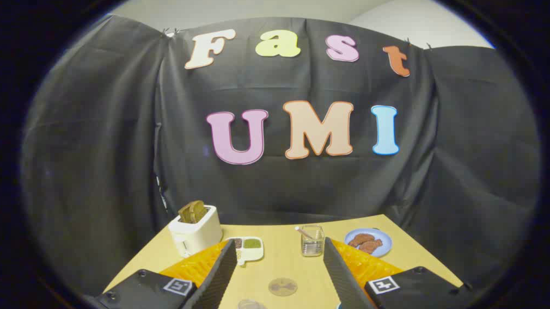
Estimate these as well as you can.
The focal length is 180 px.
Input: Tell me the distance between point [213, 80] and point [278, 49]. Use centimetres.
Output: 36.6 cm
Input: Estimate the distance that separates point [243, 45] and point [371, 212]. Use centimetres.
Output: 123.2 cm
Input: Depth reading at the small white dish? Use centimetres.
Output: 55.0 cm
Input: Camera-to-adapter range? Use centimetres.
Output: This photo doesn't show any adapter.
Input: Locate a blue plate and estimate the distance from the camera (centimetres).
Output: [384, 241], 49.7 cm
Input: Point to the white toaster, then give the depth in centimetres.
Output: [195, 229], 45.6 cm
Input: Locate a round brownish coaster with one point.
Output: [282, 286]
